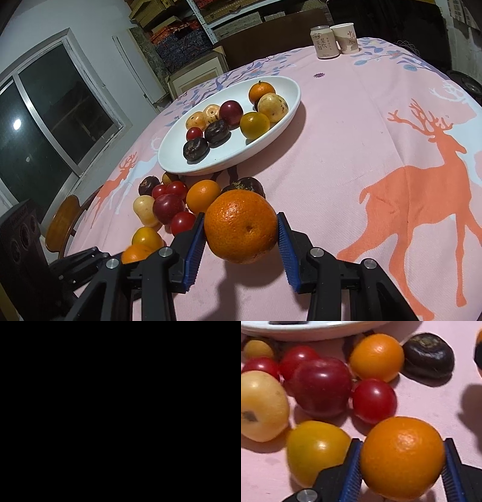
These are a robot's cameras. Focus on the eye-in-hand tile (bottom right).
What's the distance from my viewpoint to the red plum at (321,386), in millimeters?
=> 149mm.
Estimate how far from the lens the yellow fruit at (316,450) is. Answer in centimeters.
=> Maybe 11.7cm.
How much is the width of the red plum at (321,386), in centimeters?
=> About 3.8cm, judging by the image.
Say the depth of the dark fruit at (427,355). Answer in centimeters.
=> Depth: 20.0cm.
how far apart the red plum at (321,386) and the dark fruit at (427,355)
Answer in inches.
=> It comes to 3.4in.
